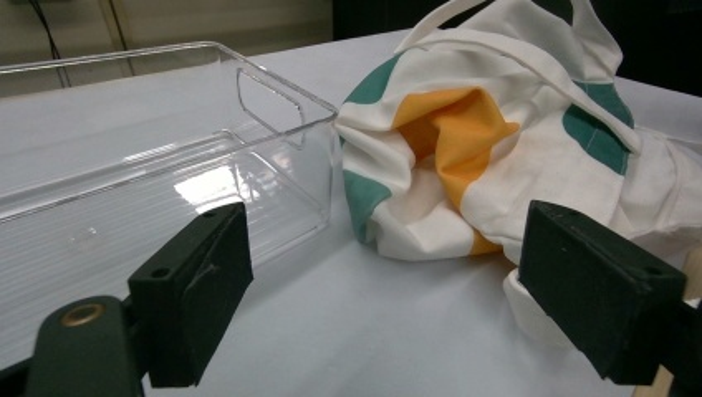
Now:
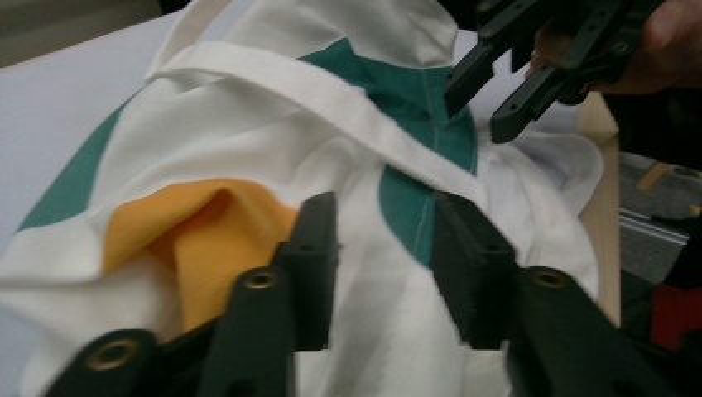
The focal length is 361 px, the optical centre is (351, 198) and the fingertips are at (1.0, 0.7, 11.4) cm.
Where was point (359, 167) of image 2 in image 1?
[541, 115]
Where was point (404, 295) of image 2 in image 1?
[580, 164]
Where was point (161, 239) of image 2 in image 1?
[426, 116]
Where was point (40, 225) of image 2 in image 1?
[354, 103]
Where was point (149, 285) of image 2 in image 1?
[408, 145]
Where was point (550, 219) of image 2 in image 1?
[691, 174]
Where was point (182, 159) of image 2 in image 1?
[439, 83]
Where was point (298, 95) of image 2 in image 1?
[520, 55]
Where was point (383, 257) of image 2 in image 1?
[565, 147]
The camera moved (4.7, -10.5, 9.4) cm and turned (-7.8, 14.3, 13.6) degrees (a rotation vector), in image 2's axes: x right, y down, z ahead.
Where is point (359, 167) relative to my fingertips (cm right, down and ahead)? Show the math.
In image 1: (541, 115)
Lens distortion: small
Corrected for the turn = (541, 115) rotated by (7.8, -14.3, -13.6) degrees = (415, 40)
Disparity in y = 40 − 167 = -127 px
Pixels from centre = 40 − 198 = -158 px
Depth = (focal length × move down − pixels from centre × move ahead) ÷ disparity = (361 × (-10.5) − (-158) × 9.4) ÷ (-127) = (-3790.5 − (-1485.2)) ÷ (-127) = -2305.3 ÷ (-127) = 18.2 cm
Right of the camera = (x − centre x) × depth ÷ focal length = (359 − 351) × 18.2 ÷ 361 = 0.4 cm
Down from the camera = (y − centre y) × depth ÷ focal length = (167 − 198) × 18.2 ÷ 361 = -1.6 cm
From the fingertips = (right, down, depth) − fingertips = (0.4, -1.6, 18.2) − (1.0, 0.7, 11.4) = (-0.6, -2.3, 6.8) cm
Between the fingers? no
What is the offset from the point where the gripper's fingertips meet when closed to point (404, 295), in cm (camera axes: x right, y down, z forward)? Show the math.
In image 1: (580, 164)
Lens distortion: small
Corrected for the turn = (580, 164) rotated by (7.8, -14.3, -13.6) degrees = (456, 81)
Disparity in y = 81 − 295 = -214 px
Pixels from centre = 81 − 198 = -117 px
Depth = (focal length × move down − pixels from centre × move ahead) ÷ disparity = (361 × (-10.5) − (-117) × 9.4) ÷ (-214) = (-3790.5 − (-1099.8)) ÷ (-214) = -2690.7 ÷ (-214) = 12.6 cm
Right of the camera = (x − centre x) × depth ÷ focal length = (404 − 351) × 12.6 ÷ 361 = 1.8 cm
Down from the camera = (y − centre y) × depth ÷ focal length = (295 − 198) × 12.6 ÷ 361 = 3.4 cm
From the fingertips = (right, down, depth) − fingertips = (1.8, 3.4, 12.6) − (1.0, 0.7, 11.4) = (0.8, 2.7, 1.2) cm
Between the fingers? no
